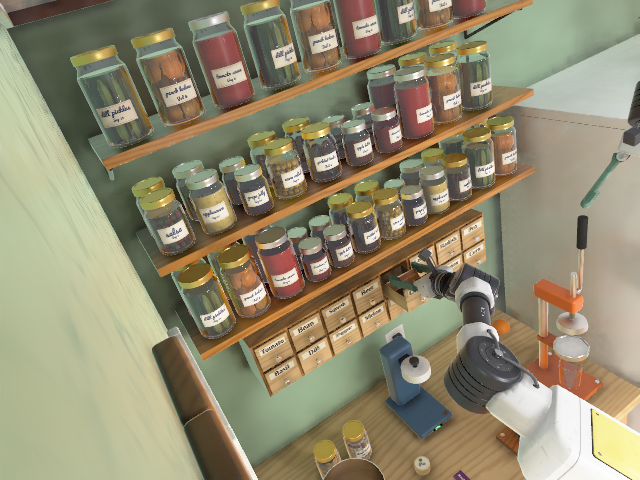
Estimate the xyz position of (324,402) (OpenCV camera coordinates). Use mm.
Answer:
(16, 580, 1674)

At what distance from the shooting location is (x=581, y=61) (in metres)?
1.69

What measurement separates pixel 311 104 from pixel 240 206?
1.180ft

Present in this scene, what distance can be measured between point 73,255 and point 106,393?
8.0 cm

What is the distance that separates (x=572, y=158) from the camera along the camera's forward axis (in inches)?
54.55

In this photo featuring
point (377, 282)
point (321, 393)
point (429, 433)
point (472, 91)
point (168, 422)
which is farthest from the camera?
point (321, 393)

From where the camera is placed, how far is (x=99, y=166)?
104.9 centimetres

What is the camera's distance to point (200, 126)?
894 mm

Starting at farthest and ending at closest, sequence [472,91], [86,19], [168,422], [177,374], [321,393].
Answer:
[321,393]
[472,91]
[86,19]
[177,374]
[168,422]

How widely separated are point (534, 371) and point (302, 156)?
113.6 cm

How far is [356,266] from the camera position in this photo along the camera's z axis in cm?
121.5

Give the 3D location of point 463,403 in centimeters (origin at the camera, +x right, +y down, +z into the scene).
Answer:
(24.4, 27.8, 79.9)

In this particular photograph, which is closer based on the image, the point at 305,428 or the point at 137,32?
the point at 137,32

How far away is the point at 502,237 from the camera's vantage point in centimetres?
180.3

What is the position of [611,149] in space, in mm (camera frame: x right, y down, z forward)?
(790, -245, 1271)

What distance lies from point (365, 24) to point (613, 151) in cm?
77.4

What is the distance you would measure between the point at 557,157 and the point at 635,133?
2.027 feet

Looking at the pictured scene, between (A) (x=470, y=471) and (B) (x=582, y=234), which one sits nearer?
(B) (x=582, y=234)

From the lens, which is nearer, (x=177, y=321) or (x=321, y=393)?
(x=177, y=321)

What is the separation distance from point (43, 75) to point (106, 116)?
0.23 m

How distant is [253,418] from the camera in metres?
1.53

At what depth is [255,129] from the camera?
120.5 cm

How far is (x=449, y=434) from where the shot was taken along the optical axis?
5.017ft
